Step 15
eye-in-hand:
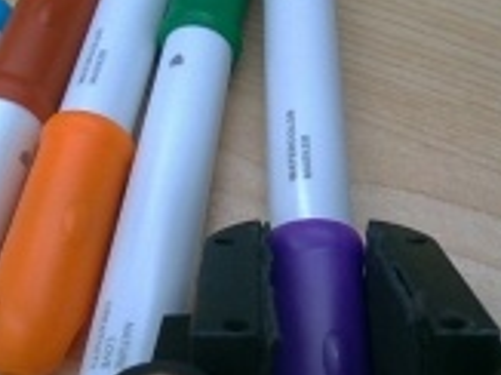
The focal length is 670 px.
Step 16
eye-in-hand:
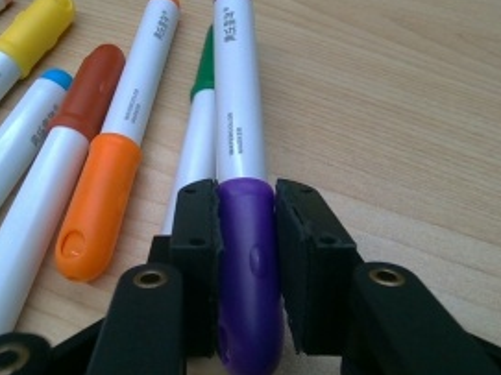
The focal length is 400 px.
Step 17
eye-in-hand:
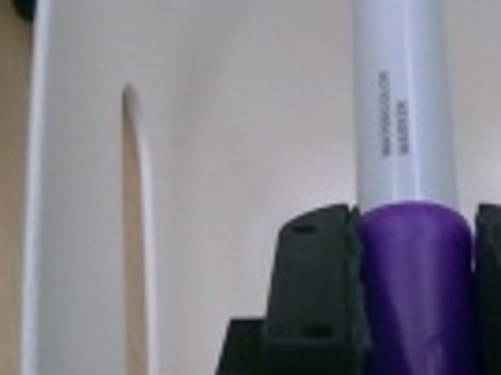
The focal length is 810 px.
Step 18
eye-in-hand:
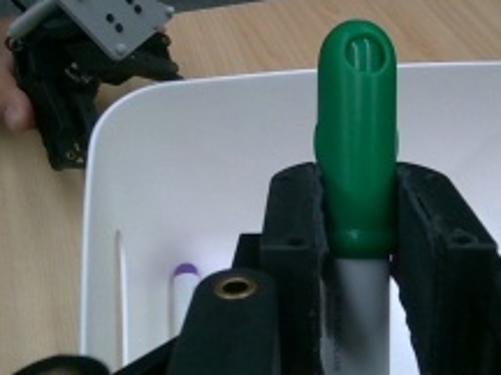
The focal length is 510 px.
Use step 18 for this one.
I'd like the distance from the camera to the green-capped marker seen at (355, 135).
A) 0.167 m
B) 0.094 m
B) 0.094 m
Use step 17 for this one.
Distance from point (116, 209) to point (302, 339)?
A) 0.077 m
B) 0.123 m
A) 0.077 m
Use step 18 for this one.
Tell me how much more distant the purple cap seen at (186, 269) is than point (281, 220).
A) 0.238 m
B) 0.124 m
A) 0.238 m
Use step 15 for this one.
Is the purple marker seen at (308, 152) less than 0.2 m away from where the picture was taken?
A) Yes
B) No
A) Yes
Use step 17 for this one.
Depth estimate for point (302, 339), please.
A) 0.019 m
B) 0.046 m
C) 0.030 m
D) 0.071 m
D) 0.071 m
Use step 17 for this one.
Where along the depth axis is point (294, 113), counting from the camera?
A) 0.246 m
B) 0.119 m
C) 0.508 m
A) 0.246 m
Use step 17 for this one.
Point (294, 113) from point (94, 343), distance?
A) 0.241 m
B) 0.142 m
B) 0.142 m
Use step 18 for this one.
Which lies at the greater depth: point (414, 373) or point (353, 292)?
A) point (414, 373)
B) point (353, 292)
A) point (414, 373)
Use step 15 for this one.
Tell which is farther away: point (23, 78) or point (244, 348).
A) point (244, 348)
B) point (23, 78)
B) point (23, 78)
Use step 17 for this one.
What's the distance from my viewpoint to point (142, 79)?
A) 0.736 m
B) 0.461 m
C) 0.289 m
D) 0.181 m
D) 0.181 m
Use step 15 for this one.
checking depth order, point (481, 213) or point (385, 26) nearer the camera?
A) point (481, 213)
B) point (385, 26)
A) point (481, 213)
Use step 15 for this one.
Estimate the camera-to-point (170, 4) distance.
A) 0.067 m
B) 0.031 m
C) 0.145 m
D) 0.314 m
C) 0.145 m
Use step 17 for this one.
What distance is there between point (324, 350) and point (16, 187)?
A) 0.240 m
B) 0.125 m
A) 0.240 m
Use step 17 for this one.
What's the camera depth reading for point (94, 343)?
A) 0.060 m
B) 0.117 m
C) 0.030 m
B) 0.117 m
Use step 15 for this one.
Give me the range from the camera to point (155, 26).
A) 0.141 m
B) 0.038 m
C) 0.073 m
A) 0.141 m
